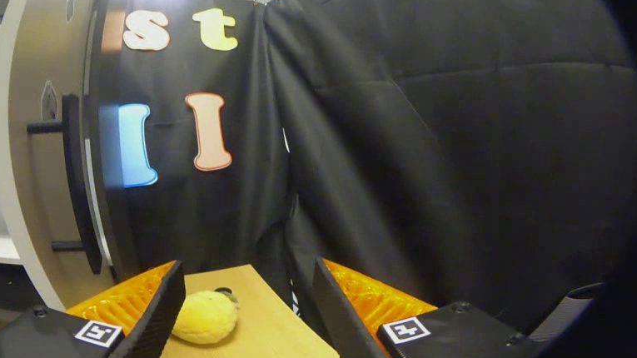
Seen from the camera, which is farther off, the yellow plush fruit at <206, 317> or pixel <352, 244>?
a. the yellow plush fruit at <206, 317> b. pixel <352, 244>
b. pixel <352, 244>
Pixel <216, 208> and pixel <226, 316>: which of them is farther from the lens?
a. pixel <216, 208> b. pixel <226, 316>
a. pixel <216, 208>
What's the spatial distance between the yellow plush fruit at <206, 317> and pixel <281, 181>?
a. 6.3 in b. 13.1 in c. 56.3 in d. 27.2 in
d. 27.2 in
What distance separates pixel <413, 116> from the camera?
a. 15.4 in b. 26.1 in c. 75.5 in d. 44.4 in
b. 26.1 in
